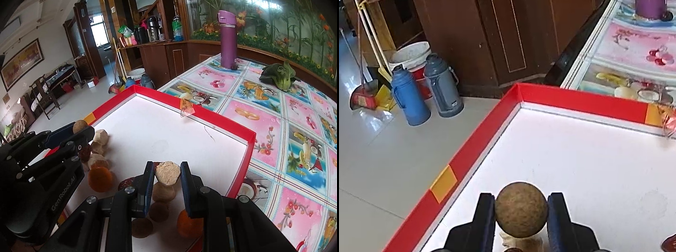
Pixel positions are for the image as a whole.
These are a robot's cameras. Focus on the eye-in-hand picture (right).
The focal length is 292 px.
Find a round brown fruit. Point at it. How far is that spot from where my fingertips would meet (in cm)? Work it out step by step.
Where the fingertips would meet: pixel (518, 205), depth ≈ 13.1 cm
Round brown fruit: pixel (521, 209), depth ≈ 10.7 cm
Forward = object depth − fingertip depth = 10.7 − 13.1 = -2.4 cm
Right of the fingertips ≈ 0.1 cm
Down from the fingertips ≈ -0.5 cm
Distance = √(forward² + right² + down²) = √((-2.4)² + 0.1² + (-0.5)²) = 2.5 cm
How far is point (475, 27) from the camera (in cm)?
142.5
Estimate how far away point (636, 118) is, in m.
0.242
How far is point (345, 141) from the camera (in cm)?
168.0
